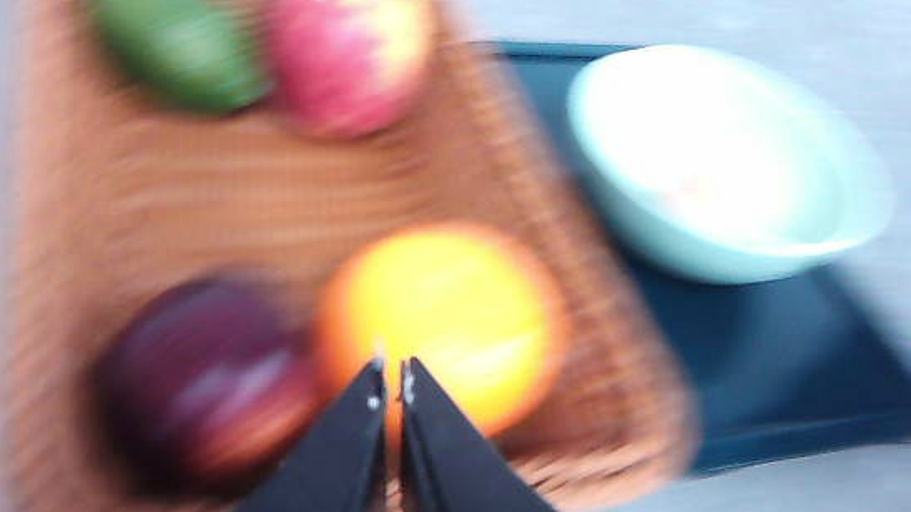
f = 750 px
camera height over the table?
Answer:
The camera is at 262 mm.
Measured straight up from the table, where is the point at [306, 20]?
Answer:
It's 74 mm up.
